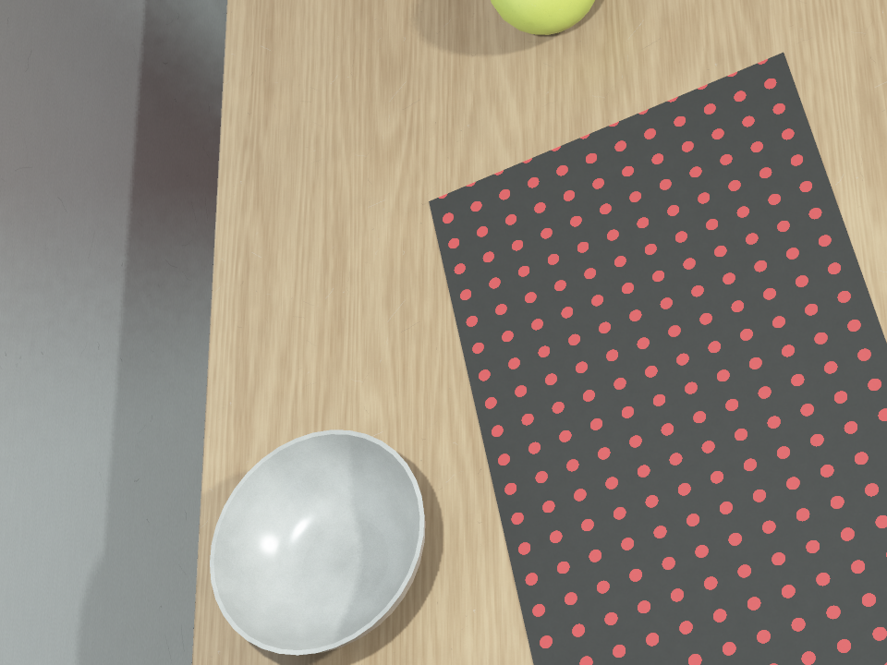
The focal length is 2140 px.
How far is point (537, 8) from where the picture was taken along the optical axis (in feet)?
4.709

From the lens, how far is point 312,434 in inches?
53.60

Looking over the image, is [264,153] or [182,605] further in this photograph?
[182,605]

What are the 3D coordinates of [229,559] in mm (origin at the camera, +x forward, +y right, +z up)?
(1359, -136, -144)

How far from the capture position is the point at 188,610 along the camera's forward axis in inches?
65.34

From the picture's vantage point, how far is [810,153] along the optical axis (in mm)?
1357

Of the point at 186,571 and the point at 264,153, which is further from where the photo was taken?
the point at 186,571

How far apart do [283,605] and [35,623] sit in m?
0.205

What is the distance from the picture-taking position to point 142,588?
160.1 centimetres

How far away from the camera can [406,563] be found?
4.378ft

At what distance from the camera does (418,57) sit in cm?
152.6

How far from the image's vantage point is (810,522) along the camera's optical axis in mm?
1246

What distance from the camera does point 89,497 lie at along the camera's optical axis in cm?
155.5

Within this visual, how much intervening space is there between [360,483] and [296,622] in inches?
3.82

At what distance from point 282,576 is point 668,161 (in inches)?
14.48

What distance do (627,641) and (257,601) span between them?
24.5cm

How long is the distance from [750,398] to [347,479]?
0.867ft

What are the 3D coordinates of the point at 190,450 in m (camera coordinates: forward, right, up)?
(1.713, -0.202, -0.094)

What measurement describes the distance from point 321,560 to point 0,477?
0.243m

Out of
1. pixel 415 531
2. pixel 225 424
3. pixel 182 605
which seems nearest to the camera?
pixel 415 531

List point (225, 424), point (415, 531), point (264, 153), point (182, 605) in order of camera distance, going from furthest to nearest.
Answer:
point (182, 605) > point (264, 153) > point (225, 424) > point (415, 531)

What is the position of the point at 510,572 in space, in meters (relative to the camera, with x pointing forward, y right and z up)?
(1.313, 0.041, -0.147)
